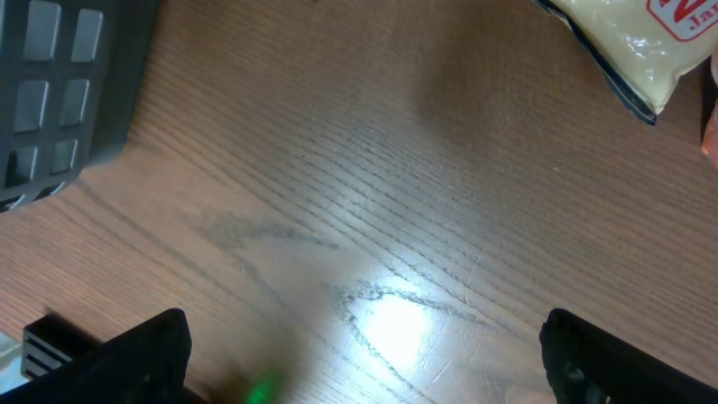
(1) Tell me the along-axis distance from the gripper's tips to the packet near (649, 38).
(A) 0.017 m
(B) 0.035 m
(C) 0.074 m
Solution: C
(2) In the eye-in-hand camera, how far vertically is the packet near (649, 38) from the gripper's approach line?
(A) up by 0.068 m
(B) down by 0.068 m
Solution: A
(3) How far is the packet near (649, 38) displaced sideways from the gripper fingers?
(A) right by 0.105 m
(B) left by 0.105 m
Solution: A
